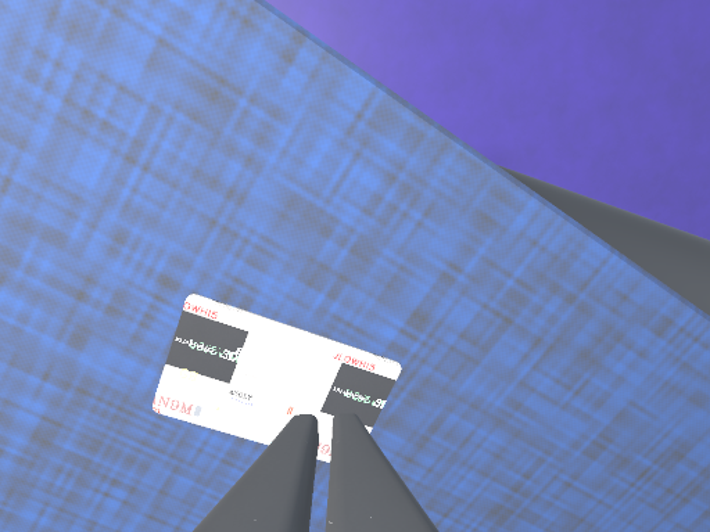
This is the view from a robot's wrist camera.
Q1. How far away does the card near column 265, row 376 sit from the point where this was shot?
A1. 7.2 in.

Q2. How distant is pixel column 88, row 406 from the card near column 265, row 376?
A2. 2.8 in.

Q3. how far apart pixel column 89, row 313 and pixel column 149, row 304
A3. 0.9 in.

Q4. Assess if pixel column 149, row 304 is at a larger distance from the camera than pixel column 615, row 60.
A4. No.

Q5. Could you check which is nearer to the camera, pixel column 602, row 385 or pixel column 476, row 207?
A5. Pixel column 476, row 207.

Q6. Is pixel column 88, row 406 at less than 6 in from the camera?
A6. No.

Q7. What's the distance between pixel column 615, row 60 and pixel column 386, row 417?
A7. 39.8 in.

